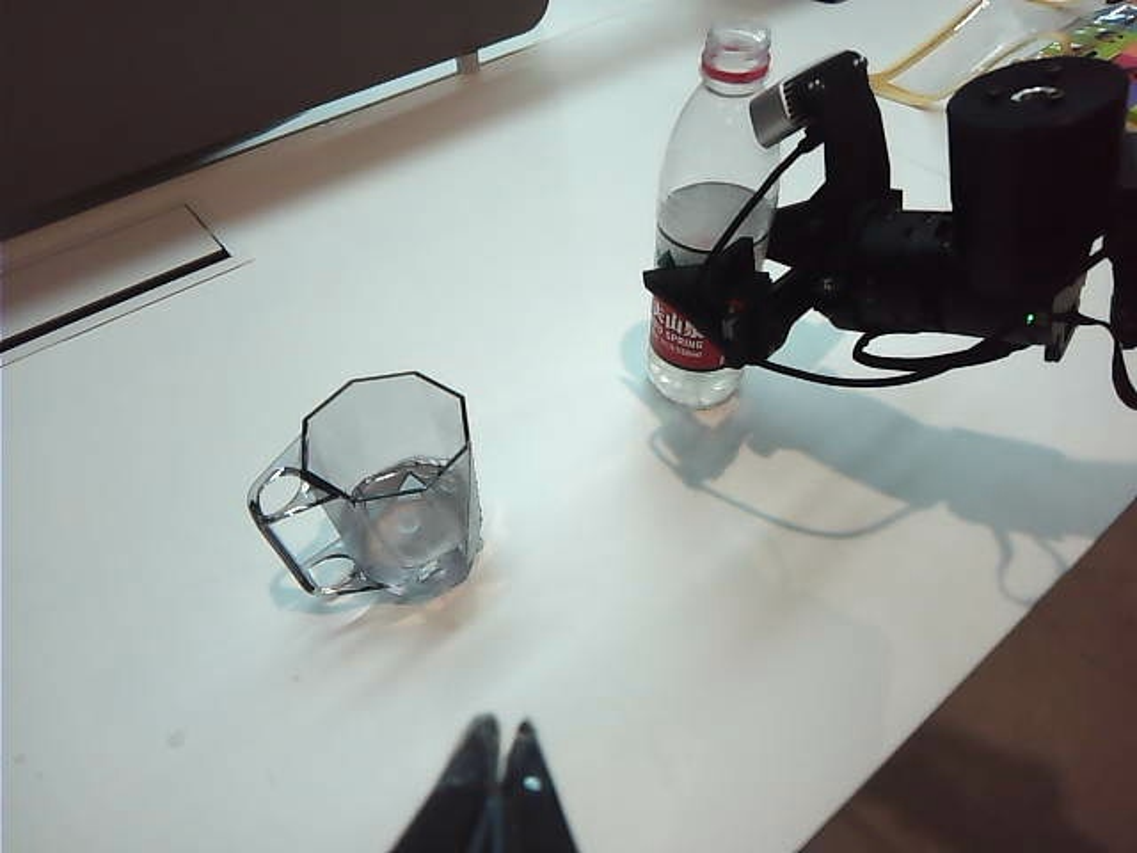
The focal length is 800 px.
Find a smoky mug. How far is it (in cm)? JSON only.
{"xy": [395, 470], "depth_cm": 44.8}
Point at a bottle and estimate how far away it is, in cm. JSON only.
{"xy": [702, 198], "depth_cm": 41.1}
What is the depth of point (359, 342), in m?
0.57
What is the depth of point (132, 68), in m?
0.62
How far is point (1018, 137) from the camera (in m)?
0.30
